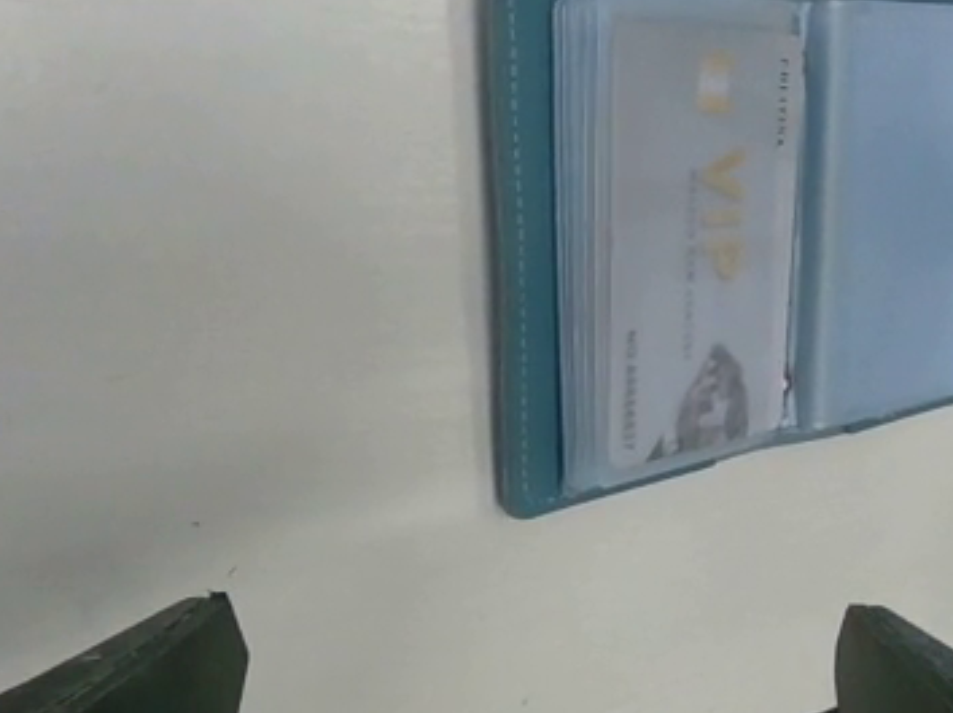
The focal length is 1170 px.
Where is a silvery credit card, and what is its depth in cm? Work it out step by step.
Location: (709, 87)
Opposite edges: (703, 453), (707, 26)
Size in the image = sqrt((707 - 703)^2 + (453 - 26)^2) = 427 px
Physical size ≈ 8.7 cm
Distance from the camera = focal length * physical size / size in the image = 1170 * 8.7 / 427 = 23.8 cm
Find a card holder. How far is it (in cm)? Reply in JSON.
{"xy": [908, 197], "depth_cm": 27.9}
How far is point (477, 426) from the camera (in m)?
0.23
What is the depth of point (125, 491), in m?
0.19
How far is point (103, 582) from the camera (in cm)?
19.5
